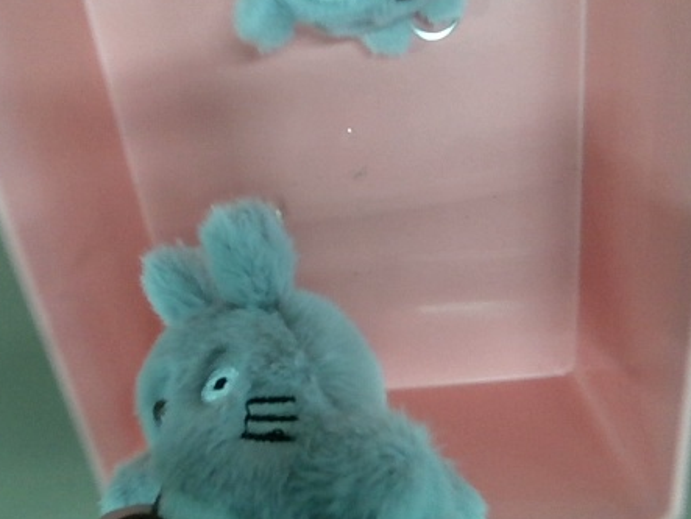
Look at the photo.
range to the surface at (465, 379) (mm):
346
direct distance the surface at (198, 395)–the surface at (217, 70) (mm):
187
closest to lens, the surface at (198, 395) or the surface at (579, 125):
surface at (198, 395)
